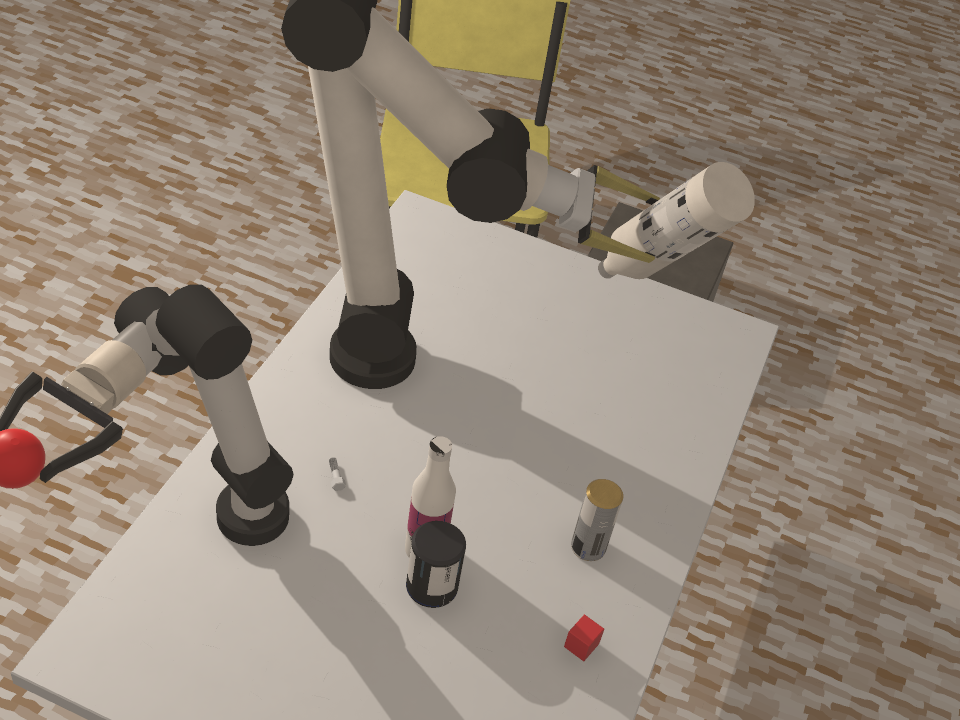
What's the z-distance of the can at 435,563 from the camera?
(A) 3.0 m
(B) 1.6 m
(C) 0.9 m
Answer: (B) 1.6 m
Looking at this photo, what's the depth of the block at 584,637?
(A) 1.0 m
(B) 1.7 m
Answer: (B) 1.7 m
How distant is the can at 435,563 from the surface at 686,612?
(A) 2.2 m
(B) 1.3 m
Answer: (B) 1.3 m
Please identify which of the surface at 677,86 and the bolt at 337,479 is nearest the camera.
(A) the bolt at 337,479
(B) the surface at 677,86
Answer: (A) the bolt at 337,479
Is it more than 0.69 m from the camera to the surface at 87,601?
(A) No
(B) Yes
Answer: (B) Yes
How far does the surface at 788,657 lie from the point of view of this shot?
(A) 2.7 m
(B) 7.5 m
(C) 4.5 m
Answer: (A) 2.7 m
